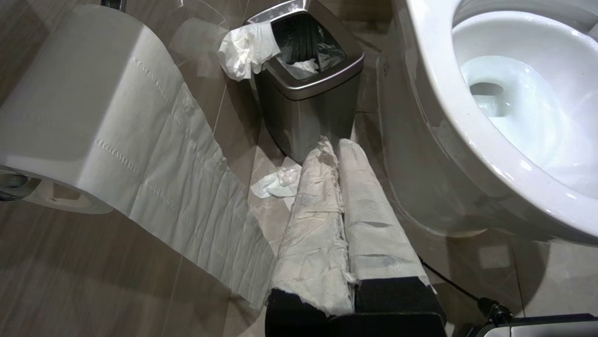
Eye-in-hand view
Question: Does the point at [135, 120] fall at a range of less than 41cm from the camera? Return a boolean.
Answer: True

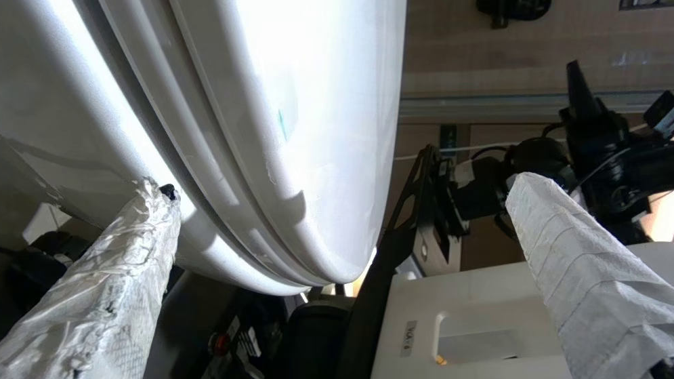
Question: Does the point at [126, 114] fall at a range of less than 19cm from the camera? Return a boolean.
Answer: True

